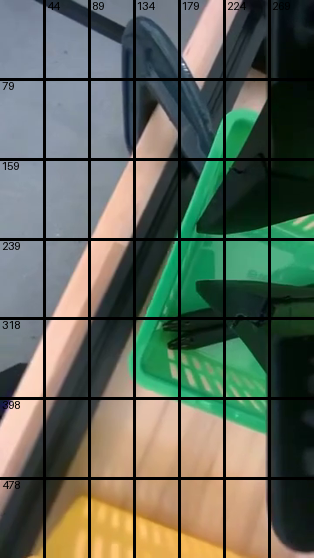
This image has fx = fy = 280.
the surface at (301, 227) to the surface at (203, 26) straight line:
14.3 centimetres
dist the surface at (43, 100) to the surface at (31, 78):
10.3 centimetres
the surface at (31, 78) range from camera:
105.8 centimetres
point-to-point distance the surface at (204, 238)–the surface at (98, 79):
120.6 centimetres
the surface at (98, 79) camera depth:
107.4 centimetres
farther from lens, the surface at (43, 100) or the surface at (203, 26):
the surface at (43, 100)
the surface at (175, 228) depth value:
15.5 centimetres
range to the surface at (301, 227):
16.2 centimetres
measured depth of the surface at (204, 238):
16.5 centimetres
